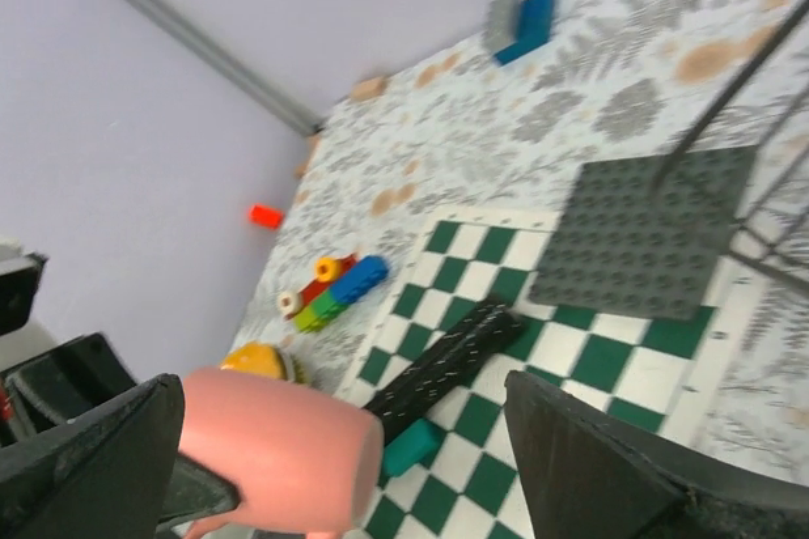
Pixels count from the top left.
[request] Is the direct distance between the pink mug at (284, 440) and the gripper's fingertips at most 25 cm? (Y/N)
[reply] Y
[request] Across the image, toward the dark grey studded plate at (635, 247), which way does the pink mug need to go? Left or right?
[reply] right
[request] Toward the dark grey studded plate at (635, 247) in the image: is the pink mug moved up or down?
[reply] up
